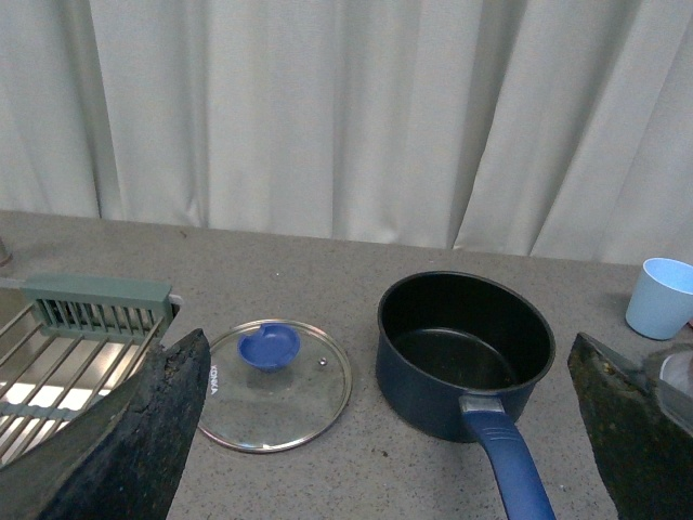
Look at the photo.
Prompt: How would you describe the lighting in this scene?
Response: Soft, even and fairly muted

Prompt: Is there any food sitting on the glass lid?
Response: No, there is no food on the glass lid.

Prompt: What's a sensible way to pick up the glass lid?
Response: Grip it by the blue knob in the middle and set it down gently, since glass can crack or chip.

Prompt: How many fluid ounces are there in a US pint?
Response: A US pint holds 16 US fluid ounces.

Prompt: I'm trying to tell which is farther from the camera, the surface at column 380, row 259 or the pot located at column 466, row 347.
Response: surface at column 380, row 259

